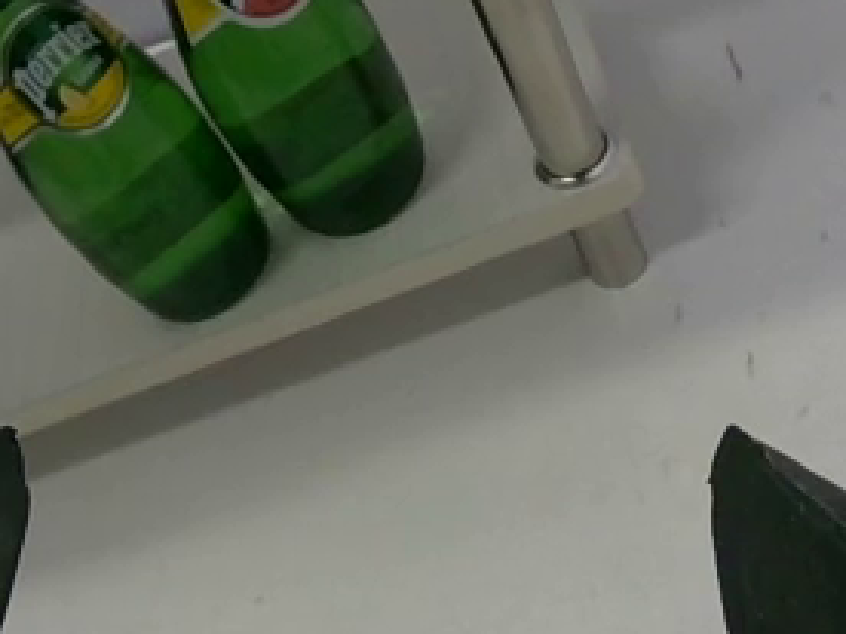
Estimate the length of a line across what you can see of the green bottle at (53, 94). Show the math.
Physical size: about 5.2 cm
Endpoints: (2, 139), (121, 38)
Apparent size = sqrt((121 - 2)^2 + (139 - 38)^2) = 156 px
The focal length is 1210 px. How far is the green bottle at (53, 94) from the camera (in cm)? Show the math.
Distance = focal length * physical size / apparent size = 1210 * 5.2 / 156 = 40.3 cm
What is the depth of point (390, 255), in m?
0.450
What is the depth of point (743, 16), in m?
0.545
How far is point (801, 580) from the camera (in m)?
0.114
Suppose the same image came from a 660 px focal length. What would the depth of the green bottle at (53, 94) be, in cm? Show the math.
Distance = focal length * physical size / apparent size = 660 * 5.2 / 156 = 22.0 cm
